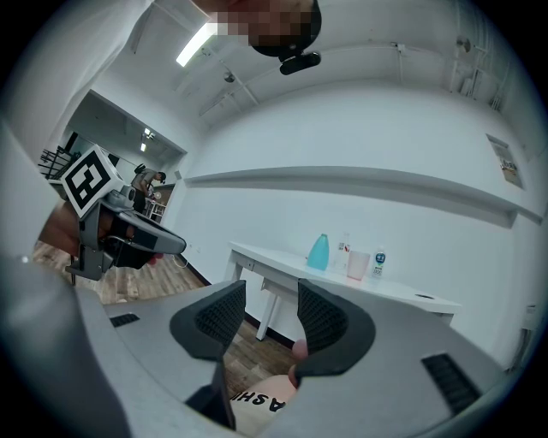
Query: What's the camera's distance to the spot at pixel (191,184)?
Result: around 2.25m
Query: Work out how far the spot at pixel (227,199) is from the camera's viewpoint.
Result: around 1.57m
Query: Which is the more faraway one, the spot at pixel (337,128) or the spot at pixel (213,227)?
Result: the spot at pixel (213,227)
